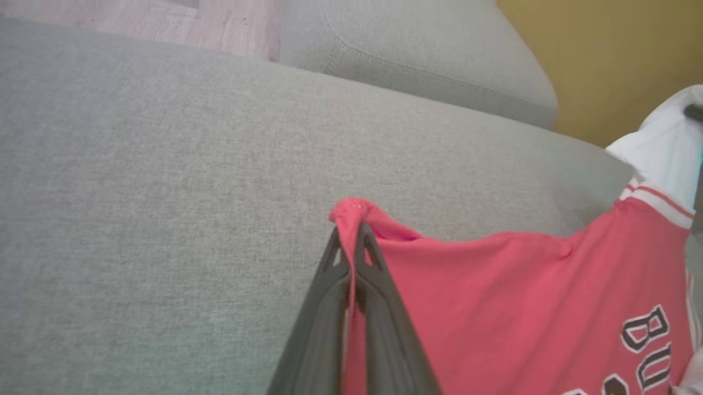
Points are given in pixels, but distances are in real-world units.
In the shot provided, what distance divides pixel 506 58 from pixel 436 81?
0.204 meters

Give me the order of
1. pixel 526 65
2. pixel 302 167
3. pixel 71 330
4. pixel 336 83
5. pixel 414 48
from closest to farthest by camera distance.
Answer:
pixel 71 330 → pixel 302 167 → pixel 336 83 → pixel 414 48 → pixel 526 65

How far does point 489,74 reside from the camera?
0.469 meters

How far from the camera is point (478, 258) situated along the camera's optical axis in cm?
16.5

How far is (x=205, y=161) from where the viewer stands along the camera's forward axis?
0.545 ft

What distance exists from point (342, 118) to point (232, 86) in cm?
9.2

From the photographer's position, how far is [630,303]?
0.191m

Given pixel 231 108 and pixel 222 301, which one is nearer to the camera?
pixel 222 301

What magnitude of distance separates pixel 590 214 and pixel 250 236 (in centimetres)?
33.7

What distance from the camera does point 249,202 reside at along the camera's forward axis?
16.1 centimetres

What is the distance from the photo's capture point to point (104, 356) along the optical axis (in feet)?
0.349

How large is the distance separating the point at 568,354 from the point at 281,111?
25.9 cm

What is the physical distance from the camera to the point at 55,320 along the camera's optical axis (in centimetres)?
10.6

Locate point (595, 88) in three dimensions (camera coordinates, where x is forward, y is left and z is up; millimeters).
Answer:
(553, -526, 264)

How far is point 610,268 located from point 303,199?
0.229 metres

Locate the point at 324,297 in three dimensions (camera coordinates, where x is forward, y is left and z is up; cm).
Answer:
(7.1, 0.7, -2.3)

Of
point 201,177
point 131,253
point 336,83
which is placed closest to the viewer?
point 131,253

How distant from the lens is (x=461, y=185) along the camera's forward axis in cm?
22.9

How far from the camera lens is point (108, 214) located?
0.133 metres

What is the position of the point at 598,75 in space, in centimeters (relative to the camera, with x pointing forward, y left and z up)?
(54.6, -52.7, 28.7)

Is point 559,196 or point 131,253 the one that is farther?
point 559,196

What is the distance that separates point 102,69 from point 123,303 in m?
0.174

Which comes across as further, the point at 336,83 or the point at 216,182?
the point at 336,83
